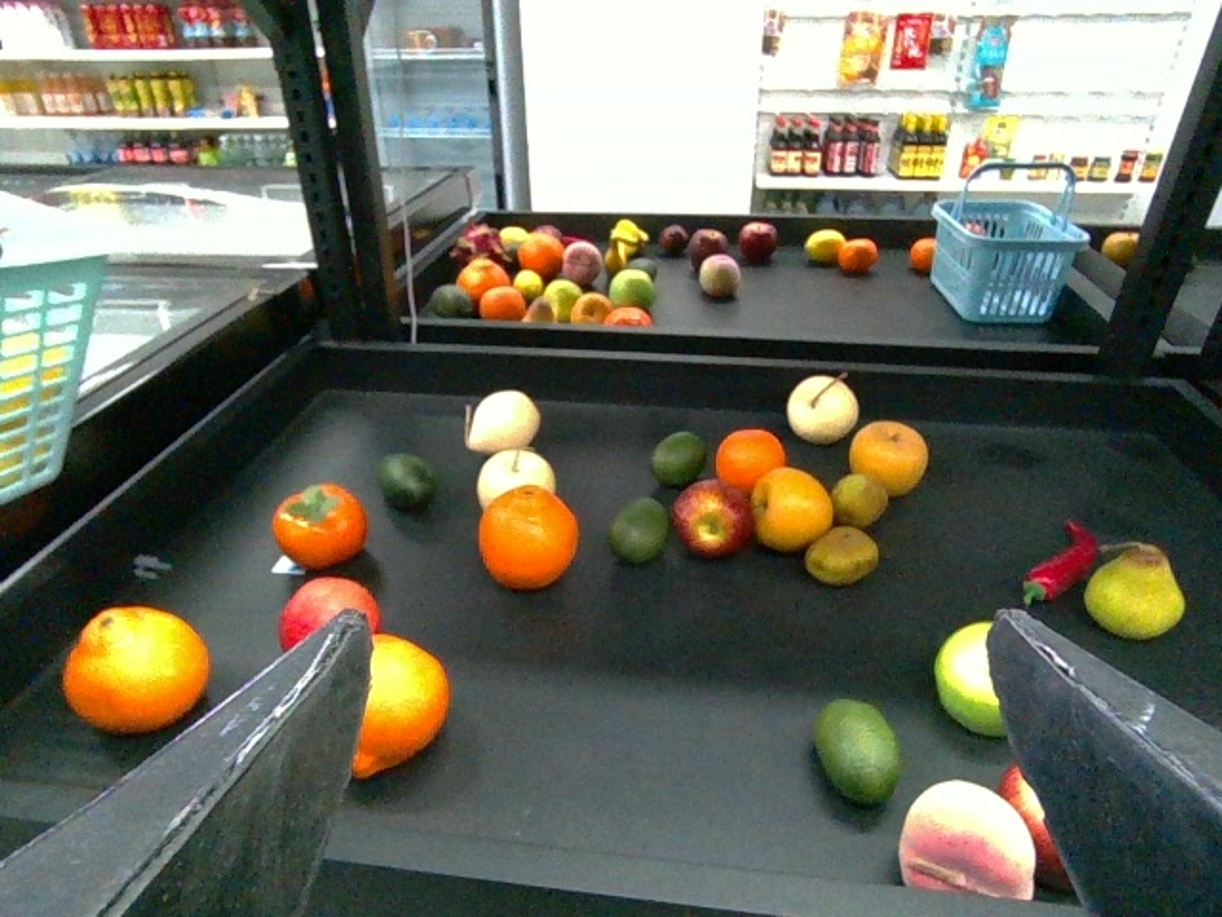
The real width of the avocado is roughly 5.7 cm.
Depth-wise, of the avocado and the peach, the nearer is the peach.
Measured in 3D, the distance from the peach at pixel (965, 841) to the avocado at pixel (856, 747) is 9.4 cm.
